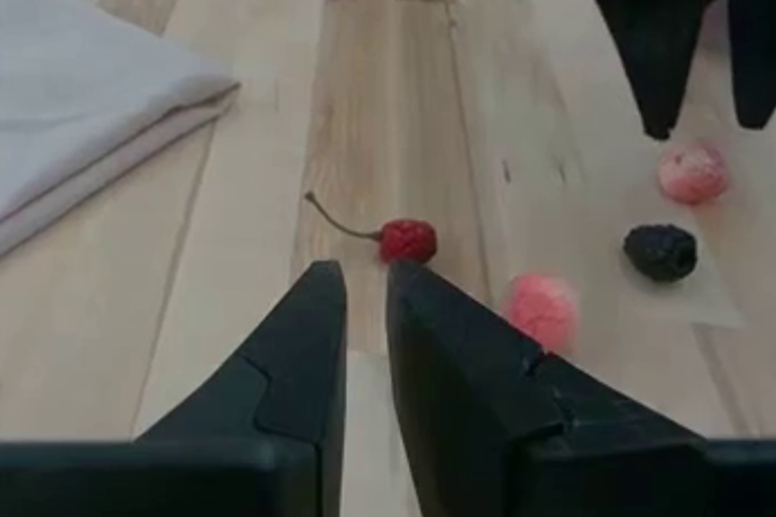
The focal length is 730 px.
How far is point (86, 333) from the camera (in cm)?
25.5
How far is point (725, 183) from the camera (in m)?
0.320
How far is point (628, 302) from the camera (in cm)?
27.9
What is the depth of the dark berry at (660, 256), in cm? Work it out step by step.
True span ≈ 2.3 cm
Opposite edges: (660, 223), (660, 282)
Apparent span = 282 - 223 = 59 px
Distance = focal length · true span / apparent span = 730 · 2.3 / 59 = 28.5 cm
